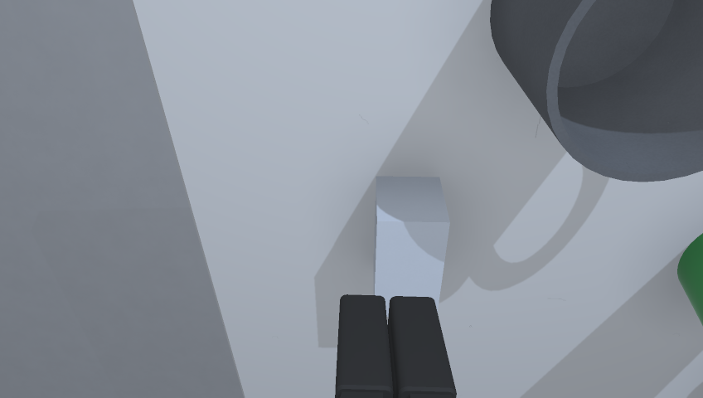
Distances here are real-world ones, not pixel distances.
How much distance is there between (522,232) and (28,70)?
1097 mm

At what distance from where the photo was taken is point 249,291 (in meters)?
0.295

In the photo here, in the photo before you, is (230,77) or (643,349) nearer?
(230,77)

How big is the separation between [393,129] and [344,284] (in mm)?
105

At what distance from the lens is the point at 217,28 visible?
20.7 cm

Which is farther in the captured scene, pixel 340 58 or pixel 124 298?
pixel 124 298

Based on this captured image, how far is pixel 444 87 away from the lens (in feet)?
0.717

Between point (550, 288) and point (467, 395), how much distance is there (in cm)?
11.2

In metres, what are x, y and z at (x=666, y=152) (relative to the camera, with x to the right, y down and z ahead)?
(0.104, -0.015, 0.159)

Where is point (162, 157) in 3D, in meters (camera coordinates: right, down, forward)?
(-0.431, -0.096, 1.106)

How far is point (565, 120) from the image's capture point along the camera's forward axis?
17.6 centimetres

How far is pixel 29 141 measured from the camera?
3.588ft

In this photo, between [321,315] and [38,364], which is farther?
[38,364]

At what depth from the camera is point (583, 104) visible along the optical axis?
19.7 cm

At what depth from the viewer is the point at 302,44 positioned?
0.210 m

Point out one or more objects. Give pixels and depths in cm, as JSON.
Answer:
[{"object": "mug", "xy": [612, 80], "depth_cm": 20.7}, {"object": "block", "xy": [409, 237], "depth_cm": 21.9}]

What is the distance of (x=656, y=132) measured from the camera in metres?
0.169

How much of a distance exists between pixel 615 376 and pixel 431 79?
252 millimetres
